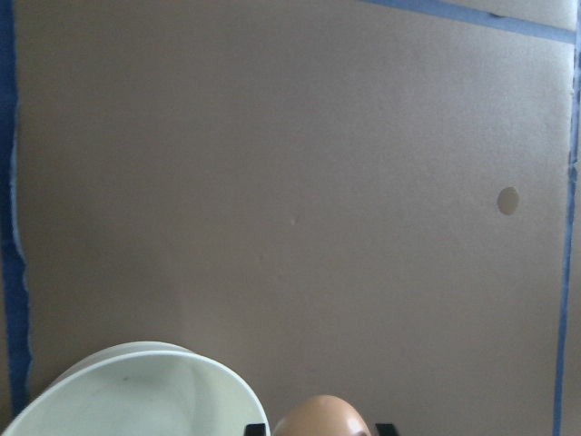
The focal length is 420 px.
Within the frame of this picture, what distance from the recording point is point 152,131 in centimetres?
21.3

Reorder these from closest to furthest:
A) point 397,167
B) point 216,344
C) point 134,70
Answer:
point 134,70 < point 216,344 < point 397,167

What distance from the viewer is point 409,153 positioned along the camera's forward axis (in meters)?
0.28

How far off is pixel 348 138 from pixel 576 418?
0.35 meters

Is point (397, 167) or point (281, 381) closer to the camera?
point (281, 381)

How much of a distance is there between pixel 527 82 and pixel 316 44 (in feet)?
0.61

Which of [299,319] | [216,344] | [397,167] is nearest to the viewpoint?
[216,344]

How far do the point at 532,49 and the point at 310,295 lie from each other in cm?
25.7

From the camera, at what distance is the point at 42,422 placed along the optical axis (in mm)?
197

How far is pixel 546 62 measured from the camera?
1.089 ft

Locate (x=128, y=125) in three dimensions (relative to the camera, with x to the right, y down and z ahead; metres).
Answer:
(-0.080, -0.047, 0.208)

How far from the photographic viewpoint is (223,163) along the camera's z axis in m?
0.23

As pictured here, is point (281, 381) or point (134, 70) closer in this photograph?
point (134, 70)

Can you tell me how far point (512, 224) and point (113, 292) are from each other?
290 mm

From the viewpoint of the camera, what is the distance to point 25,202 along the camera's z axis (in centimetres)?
19.3

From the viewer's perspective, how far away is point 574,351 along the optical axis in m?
0.38

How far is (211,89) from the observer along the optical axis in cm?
22.4

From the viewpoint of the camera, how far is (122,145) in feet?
0.68

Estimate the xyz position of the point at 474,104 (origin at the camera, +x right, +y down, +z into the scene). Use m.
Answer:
(0.132, -0.083, 0.303)

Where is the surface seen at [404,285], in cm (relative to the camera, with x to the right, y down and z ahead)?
(7.8, 4.5, 29.1)

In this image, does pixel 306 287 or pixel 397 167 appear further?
pixel 397 167

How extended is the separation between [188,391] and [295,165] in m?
0.14

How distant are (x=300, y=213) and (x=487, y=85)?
17.5cm
